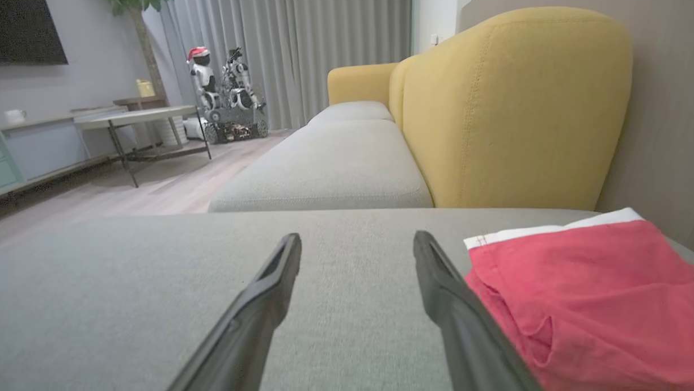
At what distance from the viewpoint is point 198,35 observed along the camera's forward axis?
355.3cm

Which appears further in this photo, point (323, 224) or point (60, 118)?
point (60, 118)

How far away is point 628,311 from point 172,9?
4.595m

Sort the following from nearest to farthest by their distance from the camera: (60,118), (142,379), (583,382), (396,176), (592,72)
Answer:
(583,382), (142,379), (592,72), (396,176), (60,118)

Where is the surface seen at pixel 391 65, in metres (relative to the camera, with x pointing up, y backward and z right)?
(1.235, -2.757, 0.427)

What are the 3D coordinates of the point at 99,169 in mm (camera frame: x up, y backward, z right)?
(239, -2562, -2262)

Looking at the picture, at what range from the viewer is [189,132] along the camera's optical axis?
11.545ft

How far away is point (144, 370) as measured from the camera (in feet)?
0.695

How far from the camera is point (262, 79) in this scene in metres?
3.707

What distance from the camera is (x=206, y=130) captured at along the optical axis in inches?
129.76

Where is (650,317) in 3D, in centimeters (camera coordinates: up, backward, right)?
(-7.5, -15.5, 18.9)

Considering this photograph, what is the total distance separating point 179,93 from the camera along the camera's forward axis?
3671 mm

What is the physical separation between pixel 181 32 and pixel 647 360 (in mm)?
4554

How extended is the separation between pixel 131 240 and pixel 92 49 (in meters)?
3.187

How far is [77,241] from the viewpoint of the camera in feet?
1.465

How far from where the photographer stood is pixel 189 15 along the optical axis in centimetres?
347.9

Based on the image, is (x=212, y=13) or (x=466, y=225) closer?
(x=466, y=225)

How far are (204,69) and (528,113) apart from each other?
388.2cm

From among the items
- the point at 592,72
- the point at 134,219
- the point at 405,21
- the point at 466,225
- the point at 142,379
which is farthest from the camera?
the point at 405,21

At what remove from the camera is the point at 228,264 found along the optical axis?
333mm

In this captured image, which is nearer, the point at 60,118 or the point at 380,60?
the point at 60,118

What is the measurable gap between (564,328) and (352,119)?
1634 millimetres

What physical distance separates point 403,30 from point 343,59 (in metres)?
0.788
